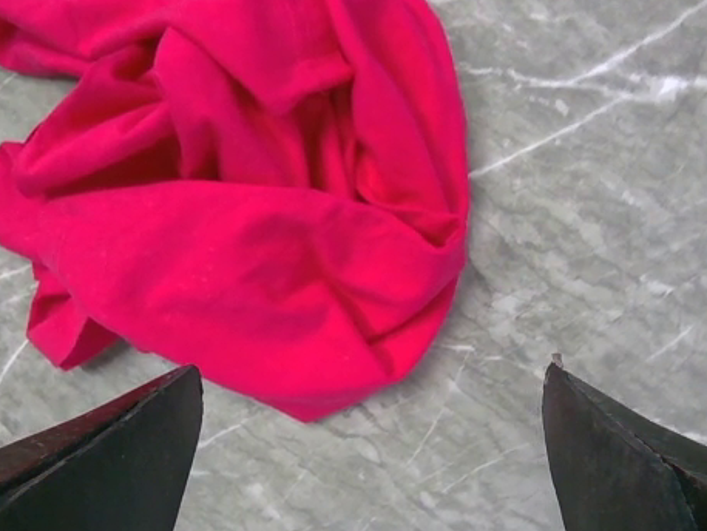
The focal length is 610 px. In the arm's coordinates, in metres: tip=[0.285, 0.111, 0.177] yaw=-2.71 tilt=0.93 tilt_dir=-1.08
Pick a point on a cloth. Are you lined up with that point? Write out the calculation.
Cloth: at (240, 201)
Spot straight below the gripper: (404, 360)
Error right in the image ≈ -0.068 m
Error up in the image ≈ 0.069 m
Image right, in the arm's axes = (cos(yaw), sin(yaw)) = (cos(-2.71), sin(-2.71)) = (-0.908, -0.418)
Image up, in the arm's axes = (-sin(yaw), cos(yaw)) = (0.418, -0.908)
Move = error right × image right + error up × image up = -0.068 × (-0.908, -0.418) + 0.069 × (0.418, -0.908) = (0.091, -0.034) m
Target = tip + move = (0.285, 0.111) + (0.091, -0.034) = (0.376, 0.077) m
Length of the move = √(0.091² + (-0.034)²) = 0.097 m
Lined up (within 0.02 m)? 0.097 ≥ 0.02, so no
